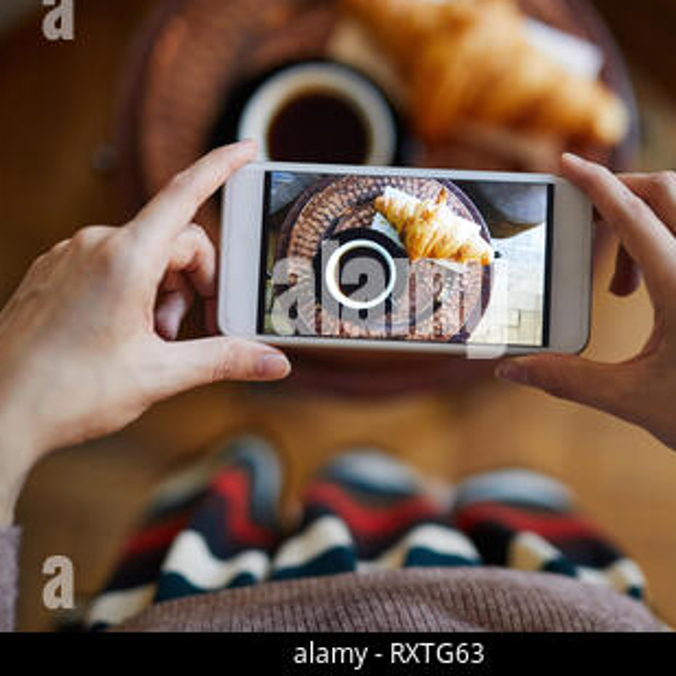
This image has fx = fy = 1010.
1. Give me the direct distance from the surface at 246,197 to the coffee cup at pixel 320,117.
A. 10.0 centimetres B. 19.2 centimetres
A.
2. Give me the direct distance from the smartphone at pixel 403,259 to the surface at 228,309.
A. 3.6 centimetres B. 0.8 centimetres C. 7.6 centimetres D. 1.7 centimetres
C.
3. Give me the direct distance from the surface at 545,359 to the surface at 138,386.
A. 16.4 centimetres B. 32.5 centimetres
A.
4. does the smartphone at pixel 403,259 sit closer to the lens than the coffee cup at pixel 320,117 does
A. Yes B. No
A.
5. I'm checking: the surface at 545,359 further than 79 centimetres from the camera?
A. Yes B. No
B.
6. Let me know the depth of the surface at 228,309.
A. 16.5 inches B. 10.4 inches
A.
